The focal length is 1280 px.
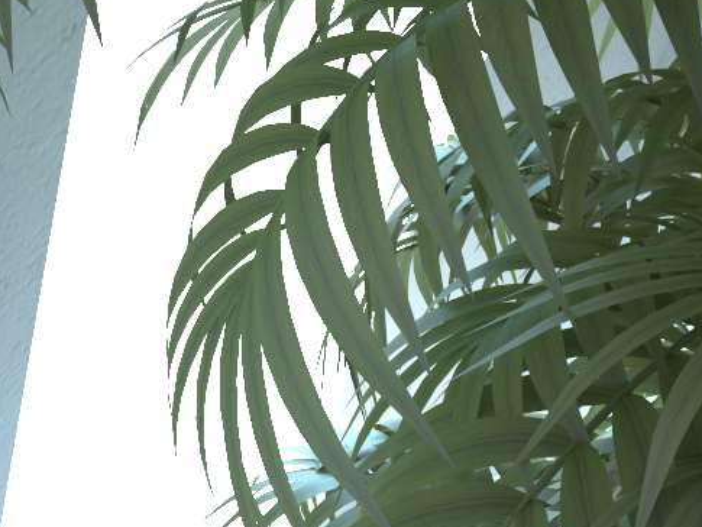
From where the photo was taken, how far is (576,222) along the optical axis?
1.73ft

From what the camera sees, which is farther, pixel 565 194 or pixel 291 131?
pixel 565 194

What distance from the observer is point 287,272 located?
2364 millimetres

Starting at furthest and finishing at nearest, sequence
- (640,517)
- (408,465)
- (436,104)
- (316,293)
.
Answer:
(436,104), (408,465), (316,293), (640,517)

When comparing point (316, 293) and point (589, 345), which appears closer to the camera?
point (316, 293)

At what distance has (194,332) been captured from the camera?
429 mm

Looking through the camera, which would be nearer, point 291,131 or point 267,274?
point 267,274

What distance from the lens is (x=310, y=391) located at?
0.36 metres

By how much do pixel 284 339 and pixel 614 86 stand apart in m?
0.27

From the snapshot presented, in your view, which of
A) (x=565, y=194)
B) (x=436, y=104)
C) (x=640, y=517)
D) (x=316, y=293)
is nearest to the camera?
(x=640, y=517)

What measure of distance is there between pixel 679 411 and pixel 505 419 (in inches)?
3.1

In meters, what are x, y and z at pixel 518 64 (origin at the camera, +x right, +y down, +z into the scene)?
(0.05, -0.05, 0.36)

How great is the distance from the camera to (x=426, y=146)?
358 millimetres

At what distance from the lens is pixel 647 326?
36 cm

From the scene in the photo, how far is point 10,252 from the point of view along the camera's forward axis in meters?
1.53

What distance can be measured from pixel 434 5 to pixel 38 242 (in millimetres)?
1196

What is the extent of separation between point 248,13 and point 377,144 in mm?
1514

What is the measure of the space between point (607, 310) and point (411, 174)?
109mm

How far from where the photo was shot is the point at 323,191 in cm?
222

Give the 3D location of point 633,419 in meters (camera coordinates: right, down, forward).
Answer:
(0.09, 0.05, 0.40)

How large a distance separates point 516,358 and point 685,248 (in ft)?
0.21

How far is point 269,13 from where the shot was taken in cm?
70

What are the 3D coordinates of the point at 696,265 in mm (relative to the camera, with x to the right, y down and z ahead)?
(102, 1, 382)
